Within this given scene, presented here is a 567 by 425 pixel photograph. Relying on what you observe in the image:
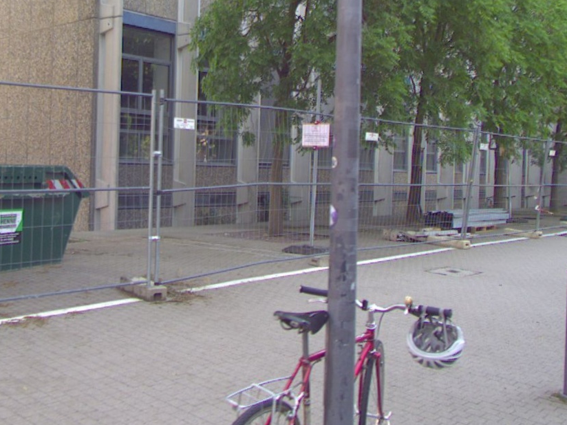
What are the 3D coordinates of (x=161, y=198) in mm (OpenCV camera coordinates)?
(-1215, -131, 6731)

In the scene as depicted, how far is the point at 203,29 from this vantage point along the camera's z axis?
11.7m

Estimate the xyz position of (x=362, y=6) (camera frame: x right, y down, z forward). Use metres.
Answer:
(0.28, -0.73, 2.56)

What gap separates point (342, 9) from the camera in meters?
2.58

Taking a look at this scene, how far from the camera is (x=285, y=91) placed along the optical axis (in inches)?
512

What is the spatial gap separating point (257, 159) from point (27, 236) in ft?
42.2

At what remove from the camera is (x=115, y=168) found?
52.3 feet

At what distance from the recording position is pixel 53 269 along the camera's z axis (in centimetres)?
778

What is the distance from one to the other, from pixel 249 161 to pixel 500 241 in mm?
8702

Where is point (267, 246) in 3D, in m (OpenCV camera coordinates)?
(-0.28, 0.51, 10.81)

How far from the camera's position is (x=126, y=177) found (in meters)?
17.0

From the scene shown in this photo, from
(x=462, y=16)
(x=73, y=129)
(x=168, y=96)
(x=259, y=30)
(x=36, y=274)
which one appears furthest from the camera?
(x=73, y=129)

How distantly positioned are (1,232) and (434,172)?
83.5ft

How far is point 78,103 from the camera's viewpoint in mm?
16317

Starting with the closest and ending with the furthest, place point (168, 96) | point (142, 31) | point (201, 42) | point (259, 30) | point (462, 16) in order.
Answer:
point (168, 96) < point (259, 30) < point (201, 42) < point (462, 16) < point (142, 31)

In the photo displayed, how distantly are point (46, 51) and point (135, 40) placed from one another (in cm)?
293

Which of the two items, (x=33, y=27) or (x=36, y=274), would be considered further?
(x=33, y=27)

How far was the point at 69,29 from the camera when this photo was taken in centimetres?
1653

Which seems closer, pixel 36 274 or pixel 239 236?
pixel 36 274

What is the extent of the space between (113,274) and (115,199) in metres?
8.67

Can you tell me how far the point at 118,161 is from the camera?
662 inches

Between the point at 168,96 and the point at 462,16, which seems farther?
the point at 462,16

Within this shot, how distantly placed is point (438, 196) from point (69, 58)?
19373mm
